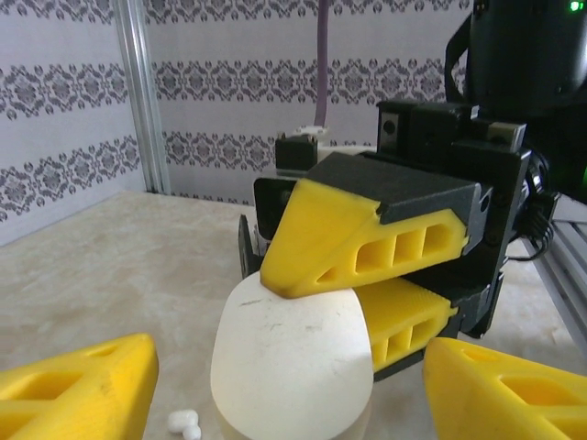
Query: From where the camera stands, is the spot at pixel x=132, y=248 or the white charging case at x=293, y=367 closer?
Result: the white charging case at x=293, y=367
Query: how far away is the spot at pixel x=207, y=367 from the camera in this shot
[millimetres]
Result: 310 millimetres
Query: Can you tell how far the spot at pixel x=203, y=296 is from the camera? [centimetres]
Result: 40.1 centimetres
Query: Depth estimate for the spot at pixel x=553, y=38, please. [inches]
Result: 6.1 inches
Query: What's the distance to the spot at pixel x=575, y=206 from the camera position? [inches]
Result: 21.6 inches
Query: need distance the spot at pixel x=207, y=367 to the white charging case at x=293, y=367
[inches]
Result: 10.0 inches
